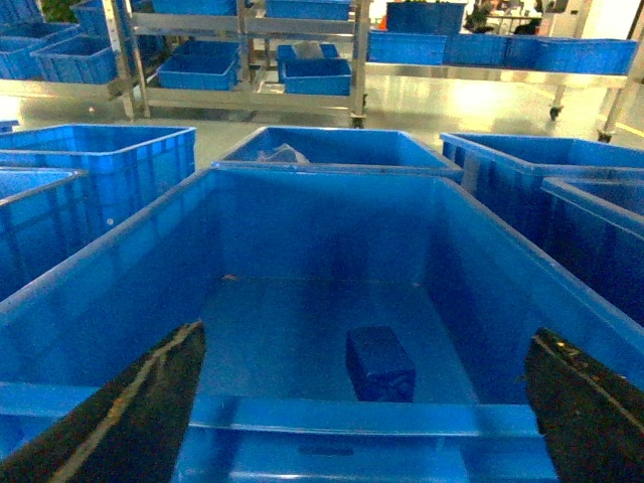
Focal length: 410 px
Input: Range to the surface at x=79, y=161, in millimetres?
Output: 589
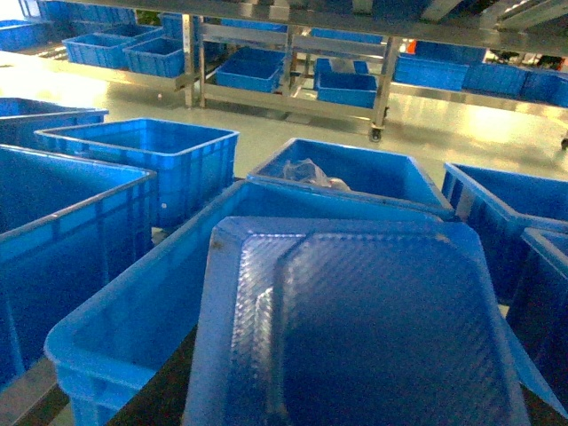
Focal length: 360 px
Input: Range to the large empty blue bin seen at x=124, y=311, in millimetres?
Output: 276
